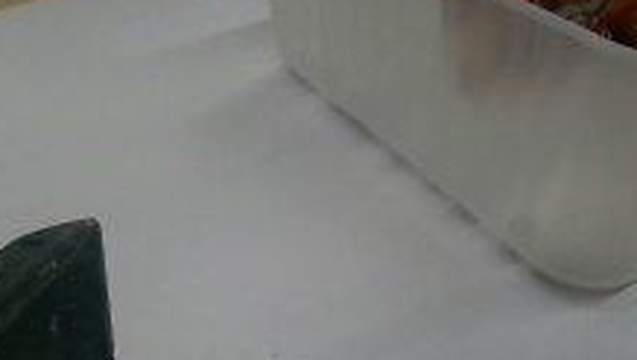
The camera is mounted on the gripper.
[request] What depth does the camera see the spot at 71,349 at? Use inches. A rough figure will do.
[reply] 3in
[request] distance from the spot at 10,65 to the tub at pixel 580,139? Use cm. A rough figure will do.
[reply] 31cm
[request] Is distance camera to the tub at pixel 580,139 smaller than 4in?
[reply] no
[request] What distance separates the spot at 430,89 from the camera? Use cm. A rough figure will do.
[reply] 23cm
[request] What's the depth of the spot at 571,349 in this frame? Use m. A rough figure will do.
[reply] 0.20m
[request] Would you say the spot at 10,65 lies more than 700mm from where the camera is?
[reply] no
